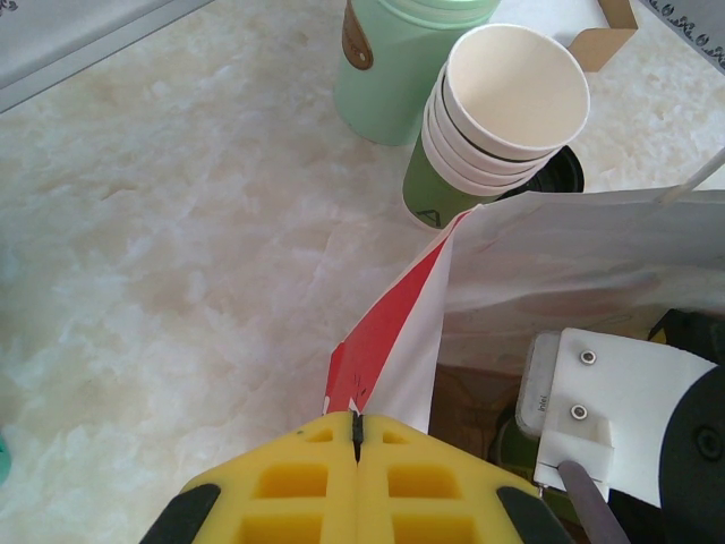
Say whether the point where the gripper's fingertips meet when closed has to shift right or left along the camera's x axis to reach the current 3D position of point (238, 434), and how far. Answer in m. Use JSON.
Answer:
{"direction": "left", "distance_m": 0.085}

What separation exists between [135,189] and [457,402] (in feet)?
0.998

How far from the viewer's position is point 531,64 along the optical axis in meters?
0.279

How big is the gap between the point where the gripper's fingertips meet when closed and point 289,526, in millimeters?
36

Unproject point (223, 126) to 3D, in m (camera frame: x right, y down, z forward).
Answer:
(-0.116, -0.132, 0.393)

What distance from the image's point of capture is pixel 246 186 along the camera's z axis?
0.379 metres

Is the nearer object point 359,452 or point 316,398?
point 359,452

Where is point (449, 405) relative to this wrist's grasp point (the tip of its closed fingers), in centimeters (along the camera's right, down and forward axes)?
(6.7, 5.9, 22.7)

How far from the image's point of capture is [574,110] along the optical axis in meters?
0.262

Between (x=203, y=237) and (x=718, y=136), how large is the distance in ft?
1.794

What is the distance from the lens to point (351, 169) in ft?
1.312

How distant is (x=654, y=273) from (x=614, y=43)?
371 millimetres

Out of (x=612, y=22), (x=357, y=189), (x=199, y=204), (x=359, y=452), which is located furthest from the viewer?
(x=612, y=22)

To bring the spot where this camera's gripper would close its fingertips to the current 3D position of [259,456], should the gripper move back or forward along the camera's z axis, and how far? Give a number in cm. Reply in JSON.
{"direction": "back", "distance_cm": 2.1}

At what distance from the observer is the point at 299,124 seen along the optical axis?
405mm

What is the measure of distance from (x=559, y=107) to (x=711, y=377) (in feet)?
0.626

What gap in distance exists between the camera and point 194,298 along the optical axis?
1.135ft

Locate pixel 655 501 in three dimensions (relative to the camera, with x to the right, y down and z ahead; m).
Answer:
(0.095, 0.071, 0.140)

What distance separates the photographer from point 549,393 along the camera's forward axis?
159 millimetres

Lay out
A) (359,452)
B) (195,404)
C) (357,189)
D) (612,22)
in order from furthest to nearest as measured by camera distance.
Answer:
(612,22) > (357,189) > (195,404) > (359,452)

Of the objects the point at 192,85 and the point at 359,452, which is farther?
the point at 192,85

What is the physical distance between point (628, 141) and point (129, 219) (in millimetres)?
486

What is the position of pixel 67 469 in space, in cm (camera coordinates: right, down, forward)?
(-19.6, 13.2, 30.0)

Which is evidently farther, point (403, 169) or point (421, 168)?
point (403, 169)

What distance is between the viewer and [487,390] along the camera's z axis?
322mm

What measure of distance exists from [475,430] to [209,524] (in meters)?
0.292

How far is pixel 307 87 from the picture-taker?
0.418 m
